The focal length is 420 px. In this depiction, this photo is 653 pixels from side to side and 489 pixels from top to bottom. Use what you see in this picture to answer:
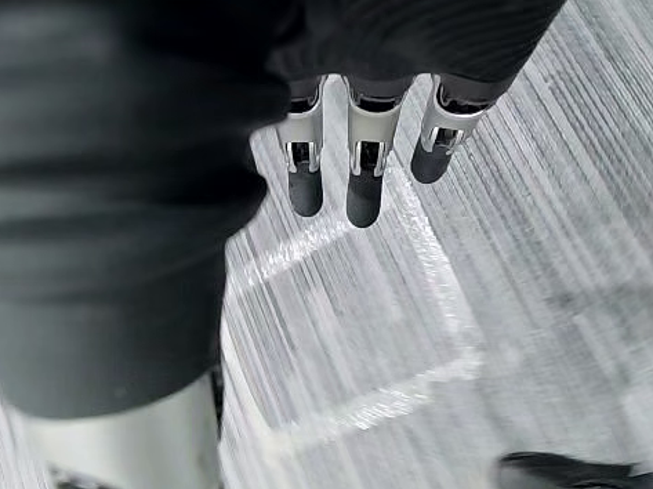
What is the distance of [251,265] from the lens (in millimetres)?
714

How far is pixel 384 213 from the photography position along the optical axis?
0.596 meters

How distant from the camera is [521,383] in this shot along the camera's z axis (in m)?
0.526

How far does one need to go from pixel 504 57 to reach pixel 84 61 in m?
0.083

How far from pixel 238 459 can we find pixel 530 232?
1.998 feet

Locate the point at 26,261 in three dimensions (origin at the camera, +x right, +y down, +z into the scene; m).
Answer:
(-0.033, 0.002, 0.046)

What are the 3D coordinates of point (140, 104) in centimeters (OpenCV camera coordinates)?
(-2.0, -1.5, 4.5)

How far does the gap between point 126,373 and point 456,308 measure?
0.546 meters

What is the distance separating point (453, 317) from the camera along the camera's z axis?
55.8 cm

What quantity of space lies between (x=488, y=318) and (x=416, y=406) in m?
0.163

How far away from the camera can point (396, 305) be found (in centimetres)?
59.2

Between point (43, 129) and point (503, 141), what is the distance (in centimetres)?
56.1

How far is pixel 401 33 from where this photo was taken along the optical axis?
0.248ft

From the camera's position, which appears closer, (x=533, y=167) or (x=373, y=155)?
(x=373, y=155)

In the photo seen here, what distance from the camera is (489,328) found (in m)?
0.540

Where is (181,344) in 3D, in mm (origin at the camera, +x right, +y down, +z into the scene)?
(-20, 14, 57)

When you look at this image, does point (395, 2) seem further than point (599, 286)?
No

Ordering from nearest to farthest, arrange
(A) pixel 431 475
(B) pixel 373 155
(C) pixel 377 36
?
1. (C) pixel 377 36
2. (B) pixel 373 155
3. (A) pixel 431 475

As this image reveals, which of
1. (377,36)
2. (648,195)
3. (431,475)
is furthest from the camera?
(431,475)

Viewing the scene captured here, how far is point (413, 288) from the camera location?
1.906 feet

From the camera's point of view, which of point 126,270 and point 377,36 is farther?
point 377,36

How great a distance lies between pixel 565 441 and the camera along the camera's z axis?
509 mm

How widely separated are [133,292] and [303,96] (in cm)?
7.9
